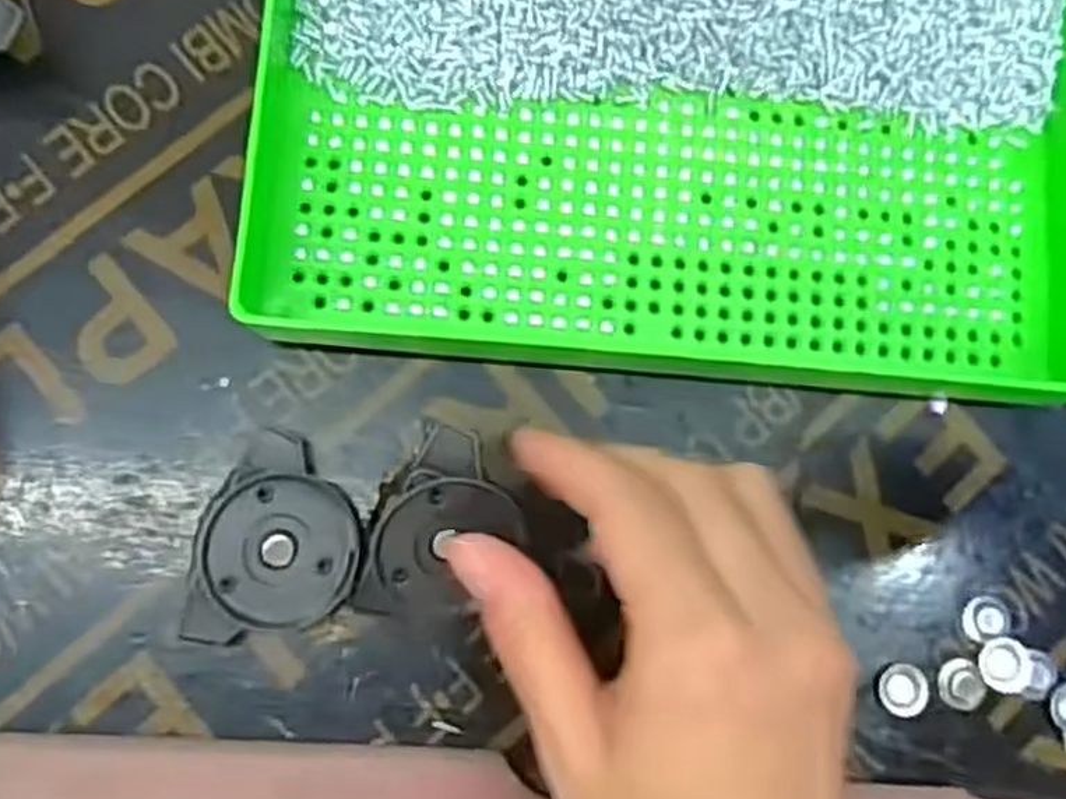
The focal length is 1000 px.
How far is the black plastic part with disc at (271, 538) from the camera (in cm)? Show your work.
Edges: (271, 432), (271, 632)
Real size ≈ 5.5 cm
Apparent size = 632 − 432 = 200 px
Depth = focal length × real size ÷ apparent size = 1000 × 5.5 ÷ 200 = 27.5 cm
